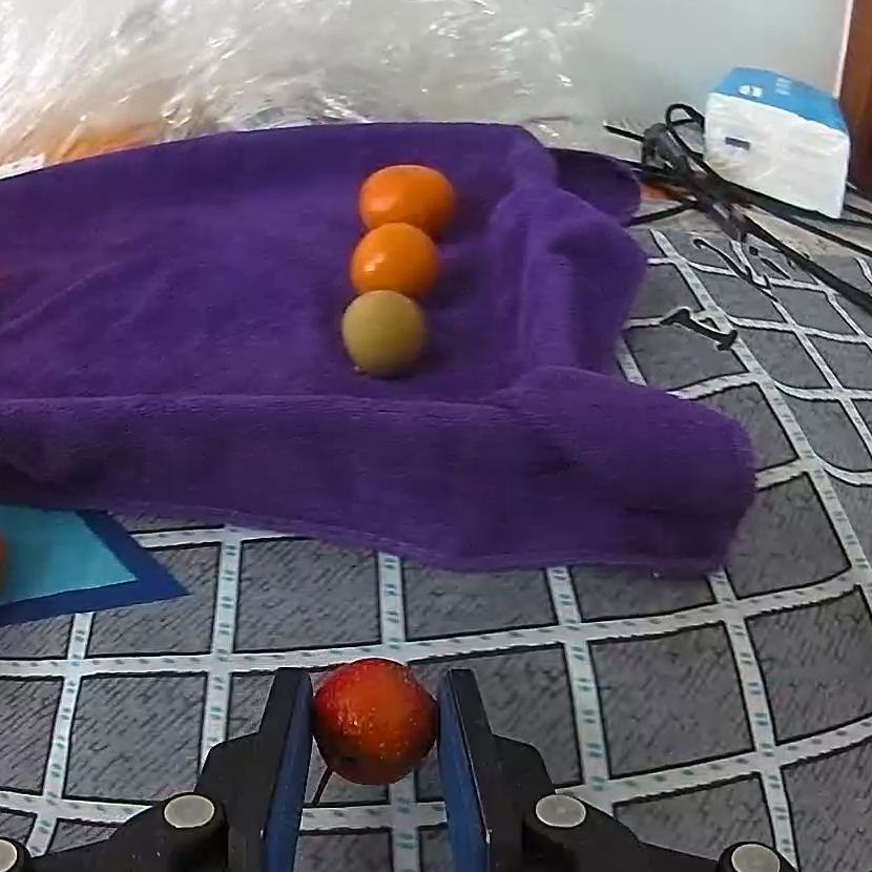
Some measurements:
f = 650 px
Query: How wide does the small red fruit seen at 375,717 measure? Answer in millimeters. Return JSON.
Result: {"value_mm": 22}
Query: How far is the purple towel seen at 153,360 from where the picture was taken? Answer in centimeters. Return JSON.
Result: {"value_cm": 22.0}
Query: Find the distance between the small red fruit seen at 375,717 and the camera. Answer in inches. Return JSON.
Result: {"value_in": 4.2}
